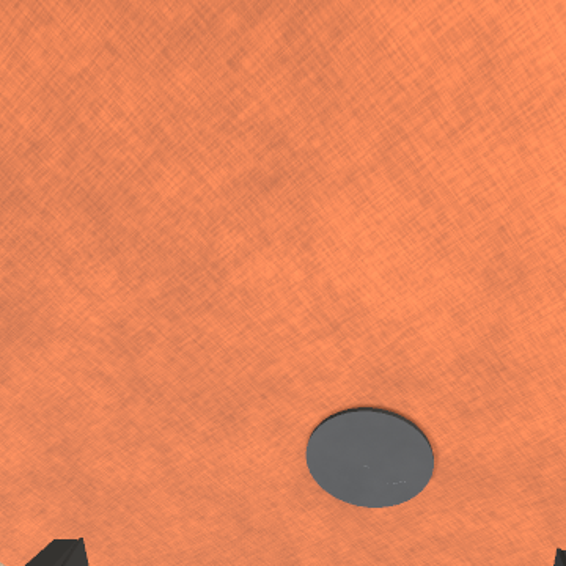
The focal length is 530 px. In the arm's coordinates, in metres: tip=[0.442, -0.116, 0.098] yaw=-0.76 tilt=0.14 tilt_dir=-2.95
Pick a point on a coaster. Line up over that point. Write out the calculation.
Coaster: pixel (370, 458)
Going straight down, the gripper lands at: (379, 243)
Error right in the image ≈ -0.003 m
Error up in the image ≈ -0.156 m
Image right, in the arm's axes = (cos(yaw), sin(yaw)) = (cos(-0.76), sin(-0.76)) = (0.725, -0.689)
Image up, in the arm's axes = (-sin(yaw), cos(yaw)) = (0.689, 0.725)
Move = error right × image right + error up × image up = -0.003 × (0.725, -0.689) + (-0.156) × (0.689, 0.725) = (-0.110, -0.111) m
Goal = tip + move = (0.442, -0.116) + (-0.110, -0.111) = (0.332, -0.227) m
Length of the move = √((-0.110)² + (-0.111)²) = 0.156 m
Lined up already (within 0.02 m)? 0.156 ≥ 0.02, so no
